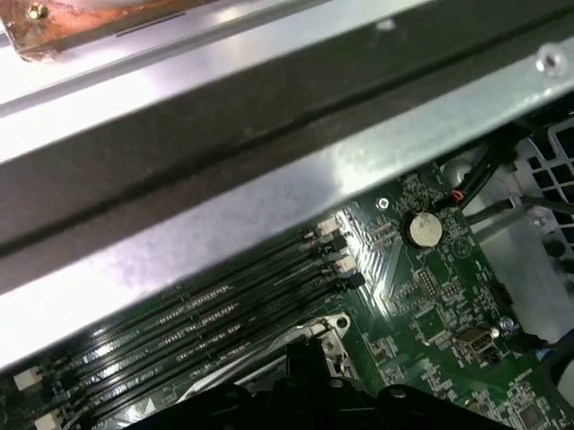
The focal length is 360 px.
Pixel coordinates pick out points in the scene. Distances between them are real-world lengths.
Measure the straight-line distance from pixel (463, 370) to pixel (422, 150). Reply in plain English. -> The distance separating pixel (463, 370) and pixel (422, 150) is roughly 0.198 m.
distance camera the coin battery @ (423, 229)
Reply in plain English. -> The z-distance from the camera to the coin battery @ (423, 229) is 0.198 m.
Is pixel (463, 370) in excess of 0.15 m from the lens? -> yes
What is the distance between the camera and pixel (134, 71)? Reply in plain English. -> The range from the camera to pixel (134, 71) is 0.212 m.
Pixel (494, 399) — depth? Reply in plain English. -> Seen from the camera, pixel (494, 399) lies at a depth of 0.198 m.
